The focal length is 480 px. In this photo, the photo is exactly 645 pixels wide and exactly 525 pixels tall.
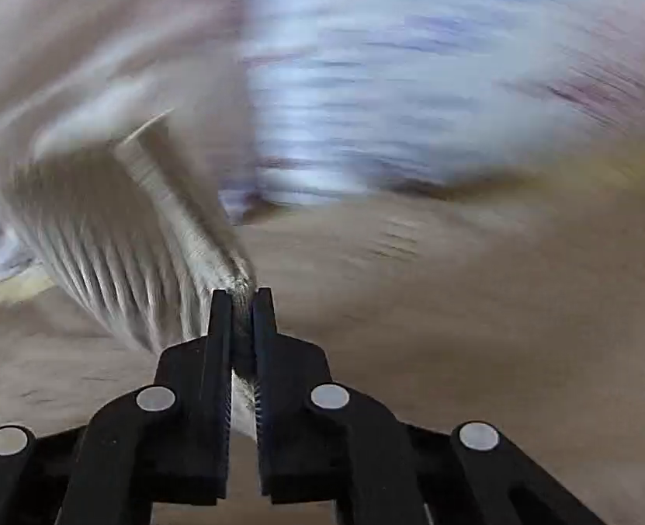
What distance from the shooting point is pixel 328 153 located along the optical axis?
278 mm

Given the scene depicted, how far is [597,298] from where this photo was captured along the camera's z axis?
8.00 inches

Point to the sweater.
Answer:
(117, 238)

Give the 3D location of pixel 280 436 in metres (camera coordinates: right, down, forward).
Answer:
(-0.006, 0.029, 0.075)

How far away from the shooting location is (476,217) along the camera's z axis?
0.852ft

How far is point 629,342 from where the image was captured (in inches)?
7.20

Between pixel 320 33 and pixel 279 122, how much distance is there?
0.207ft

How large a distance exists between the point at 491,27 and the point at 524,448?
204 mm

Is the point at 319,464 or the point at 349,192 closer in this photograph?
the point at 319,464

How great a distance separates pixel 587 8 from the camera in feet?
0.684

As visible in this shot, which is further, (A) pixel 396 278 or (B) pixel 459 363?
(A) pixel 396 278

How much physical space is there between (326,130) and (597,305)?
0.178 metres

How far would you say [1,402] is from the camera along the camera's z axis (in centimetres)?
24.7

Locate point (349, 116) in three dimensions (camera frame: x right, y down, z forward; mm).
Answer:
(17, -82, 265)

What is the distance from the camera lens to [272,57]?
275mm

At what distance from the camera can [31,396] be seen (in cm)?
24.9

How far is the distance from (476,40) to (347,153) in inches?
3.90

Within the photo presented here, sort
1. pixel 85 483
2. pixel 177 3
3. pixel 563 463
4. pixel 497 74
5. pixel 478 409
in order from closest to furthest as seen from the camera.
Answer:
pixel 85 483
pixel 563 463
pixel 478 409
pixel 497 74
pixel 177 3
